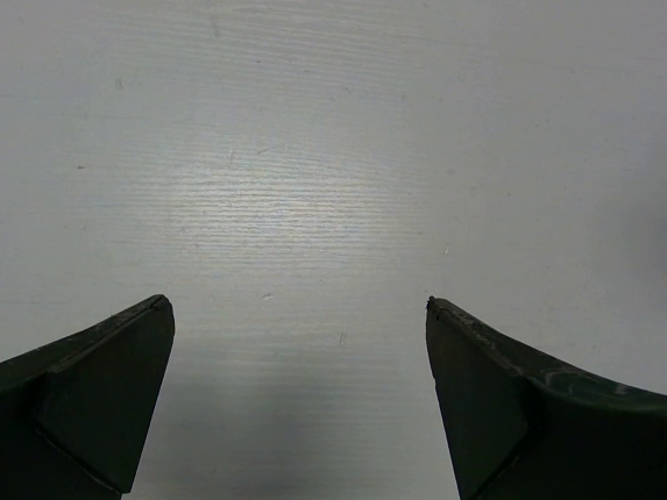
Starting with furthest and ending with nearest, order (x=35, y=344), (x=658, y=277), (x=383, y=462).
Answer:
(x=658, y=277)
(x=383, y=462)
(x=35, y=344)

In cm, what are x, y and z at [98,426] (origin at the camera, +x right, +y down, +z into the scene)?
(-5.2, 3.9, 9.7)

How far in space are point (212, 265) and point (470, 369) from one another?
6.94 inches

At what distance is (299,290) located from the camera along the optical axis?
0.26m

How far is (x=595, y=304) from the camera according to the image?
297 millimetres

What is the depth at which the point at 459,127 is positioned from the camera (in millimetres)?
291

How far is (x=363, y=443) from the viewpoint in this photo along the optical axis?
25.8 cm

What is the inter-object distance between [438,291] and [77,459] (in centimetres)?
22.1

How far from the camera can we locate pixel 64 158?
24.1cm

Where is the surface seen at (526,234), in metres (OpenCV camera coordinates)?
(0.122, -0.010, 0.292)

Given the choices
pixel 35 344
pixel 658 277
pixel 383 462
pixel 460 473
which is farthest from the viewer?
pixel 658 277

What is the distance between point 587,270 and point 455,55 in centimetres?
16.2

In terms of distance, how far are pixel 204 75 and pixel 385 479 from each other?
10.03 inches

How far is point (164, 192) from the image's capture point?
0.25 metres

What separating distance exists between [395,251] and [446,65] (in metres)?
0.12

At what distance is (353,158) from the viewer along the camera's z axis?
27.4 centimetres

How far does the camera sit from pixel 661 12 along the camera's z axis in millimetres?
332

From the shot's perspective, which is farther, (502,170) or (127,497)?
(502,170)

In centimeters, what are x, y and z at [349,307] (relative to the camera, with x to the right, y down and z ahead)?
(0.9, 3.3, 26.5)

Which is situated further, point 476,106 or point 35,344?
point 476,106

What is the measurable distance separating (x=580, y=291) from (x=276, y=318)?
194 millimetres

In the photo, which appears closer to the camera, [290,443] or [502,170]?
[290,443]

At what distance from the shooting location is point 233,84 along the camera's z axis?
264 mm
